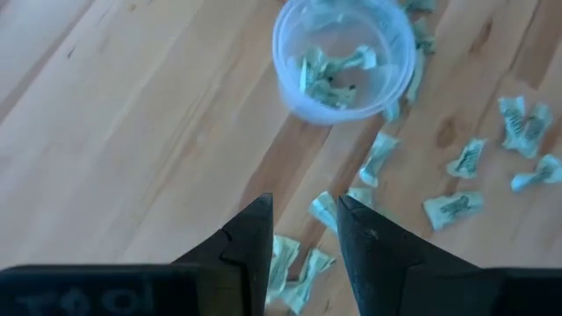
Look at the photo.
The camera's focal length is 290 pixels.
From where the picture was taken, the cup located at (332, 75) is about 28 centimetres away.
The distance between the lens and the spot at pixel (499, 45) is 32 centimetres.
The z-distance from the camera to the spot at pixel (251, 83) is 28 centimetres.
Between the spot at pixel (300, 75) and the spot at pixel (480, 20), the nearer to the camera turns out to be the spot at pixel (300, 75).
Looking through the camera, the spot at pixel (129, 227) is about 26 centimetres away.
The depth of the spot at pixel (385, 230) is 8 centimetres.
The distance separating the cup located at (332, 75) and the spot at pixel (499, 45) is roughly 20 centimetres.
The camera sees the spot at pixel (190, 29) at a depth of 28 centimetres.
